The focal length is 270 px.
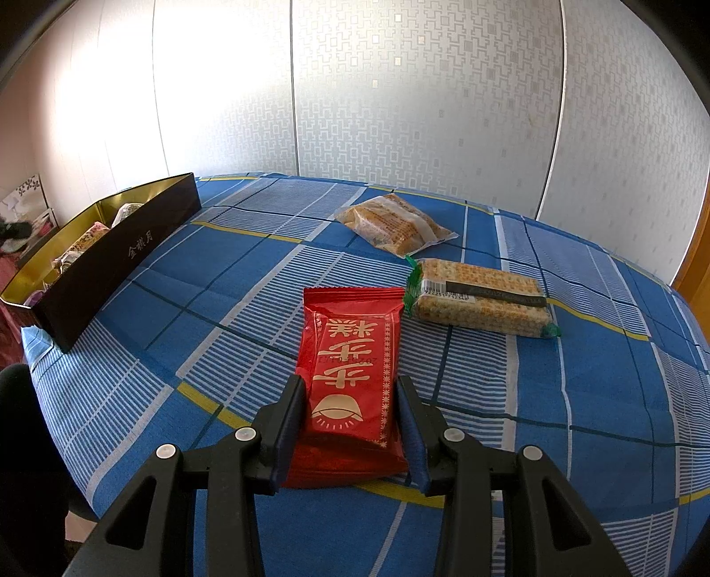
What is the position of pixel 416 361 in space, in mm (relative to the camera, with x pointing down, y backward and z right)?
(27, -138, 35)

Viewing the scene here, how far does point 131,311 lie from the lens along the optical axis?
0.167m

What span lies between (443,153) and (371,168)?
0.112 m

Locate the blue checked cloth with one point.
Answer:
[577,399]

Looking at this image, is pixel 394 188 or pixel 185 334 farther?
pixel 394 188

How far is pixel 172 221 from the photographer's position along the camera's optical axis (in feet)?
0.861

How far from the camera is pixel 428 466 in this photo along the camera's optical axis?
66 millimetres

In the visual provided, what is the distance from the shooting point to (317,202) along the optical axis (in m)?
0.299

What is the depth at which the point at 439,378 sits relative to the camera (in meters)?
0.130

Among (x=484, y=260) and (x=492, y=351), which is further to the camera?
(x=484, y=260)

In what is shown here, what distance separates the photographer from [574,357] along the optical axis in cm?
13.1

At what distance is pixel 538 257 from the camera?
0.216m

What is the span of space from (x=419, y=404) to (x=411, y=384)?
1.4cm

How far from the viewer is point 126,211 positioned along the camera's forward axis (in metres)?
0.264

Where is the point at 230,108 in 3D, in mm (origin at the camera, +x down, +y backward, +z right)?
(-365, -359, -216)

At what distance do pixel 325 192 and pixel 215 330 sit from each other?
236mm

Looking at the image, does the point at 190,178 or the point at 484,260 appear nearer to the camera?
the point at 484,260

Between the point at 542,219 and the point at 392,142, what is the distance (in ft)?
0.823
